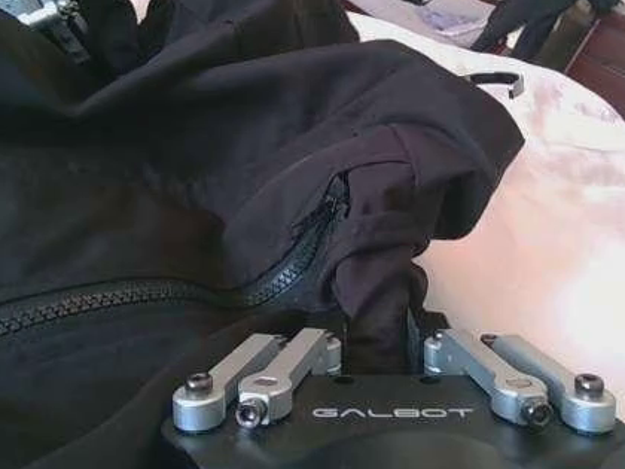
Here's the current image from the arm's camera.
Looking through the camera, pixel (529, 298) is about 37.4 cm away.
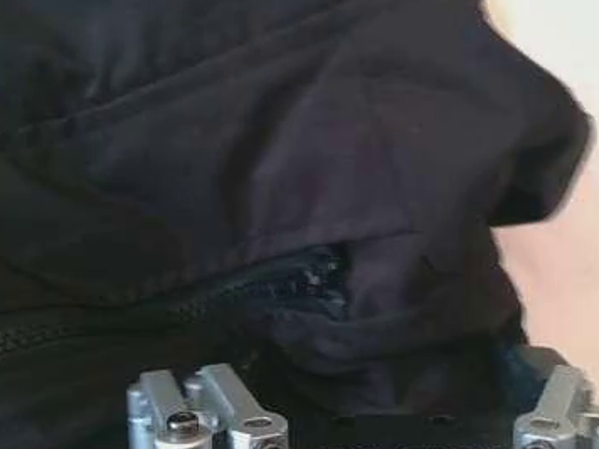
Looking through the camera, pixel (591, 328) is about 26.1 cm away.
